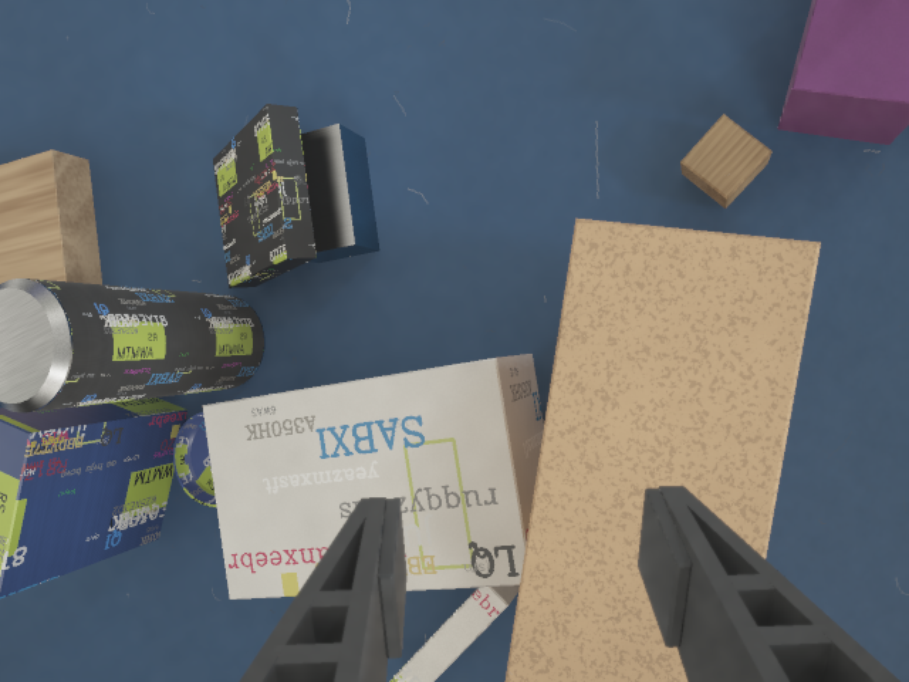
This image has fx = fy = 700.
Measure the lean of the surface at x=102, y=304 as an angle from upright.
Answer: 0 deg.
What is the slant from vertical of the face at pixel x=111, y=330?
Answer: 0 deg.
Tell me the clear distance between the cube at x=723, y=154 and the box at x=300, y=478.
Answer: 0.11 m.
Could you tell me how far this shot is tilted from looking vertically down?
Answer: 20 deg.
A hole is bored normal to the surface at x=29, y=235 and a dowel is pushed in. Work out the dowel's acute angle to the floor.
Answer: 90 deg.
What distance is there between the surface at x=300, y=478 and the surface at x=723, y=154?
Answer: 0.23 m.
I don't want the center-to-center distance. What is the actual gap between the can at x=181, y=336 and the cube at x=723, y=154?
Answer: 0.23 m.
